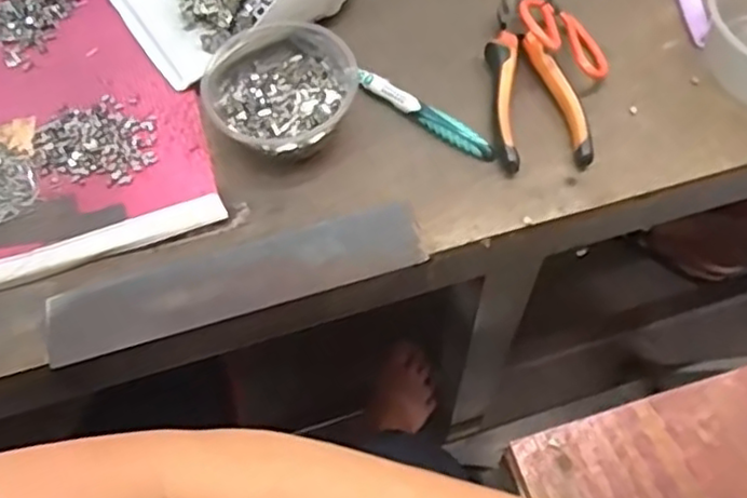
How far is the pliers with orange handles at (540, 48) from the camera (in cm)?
53.3
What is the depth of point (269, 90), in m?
0.498
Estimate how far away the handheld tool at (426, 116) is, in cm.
52.6
